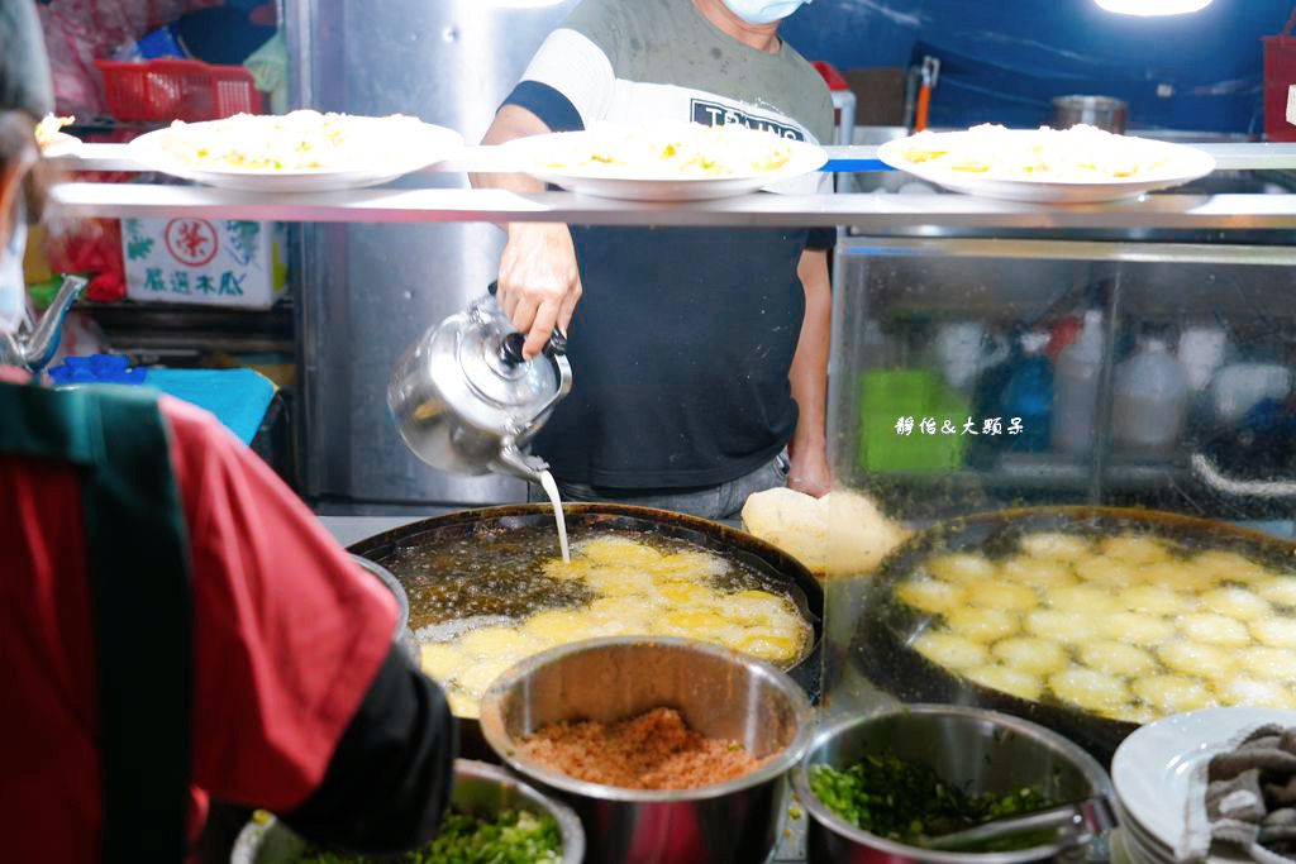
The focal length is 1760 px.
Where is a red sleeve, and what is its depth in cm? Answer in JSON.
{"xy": [270, 625], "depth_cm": 125.9}
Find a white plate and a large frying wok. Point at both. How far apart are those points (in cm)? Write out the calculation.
White plate: at (1057, 190), depth ≈ 161.3 cm
Large frying wok: at (601, 520), depth ≈ 232.5 cm
Gap in the image plane ≈ 55.1 cm
Depth gap = 232.5 − 161.3 = 71.2 cm
Straight-line distance = √(gap in the image plane² + depth gap²) = √(55.1² + 71.2²) = 90.0 cm
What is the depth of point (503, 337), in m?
2.001
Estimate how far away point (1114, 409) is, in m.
1.784
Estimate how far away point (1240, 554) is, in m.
1.894
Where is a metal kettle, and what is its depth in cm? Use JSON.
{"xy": [476, 394], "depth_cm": 194.4}
